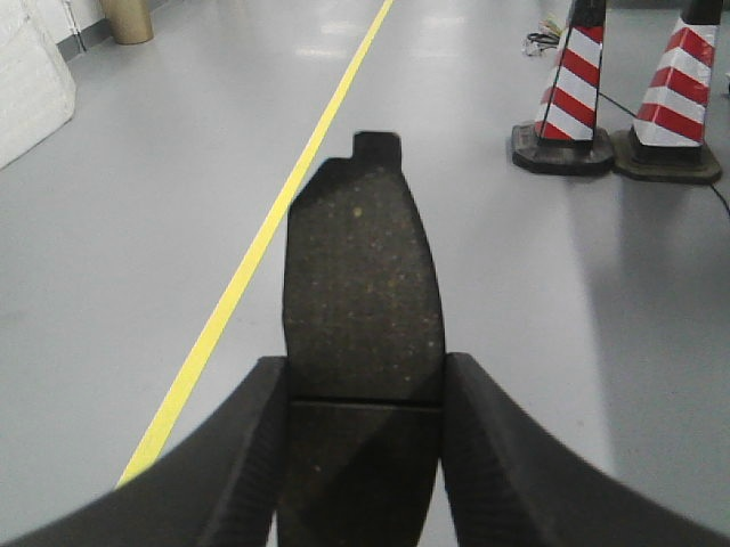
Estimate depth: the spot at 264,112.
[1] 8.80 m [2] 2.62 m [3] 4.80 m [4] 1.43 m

2

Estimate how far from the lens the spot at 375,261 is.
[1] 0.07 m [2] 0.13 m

2

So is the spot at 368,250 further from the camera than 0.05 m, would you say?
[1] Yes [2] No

1

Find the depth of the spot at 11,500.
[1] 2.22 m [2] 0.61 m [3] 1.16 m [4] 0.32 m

3

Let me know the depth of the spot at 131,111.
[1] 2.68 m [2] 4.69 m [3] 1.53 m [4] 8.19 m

1

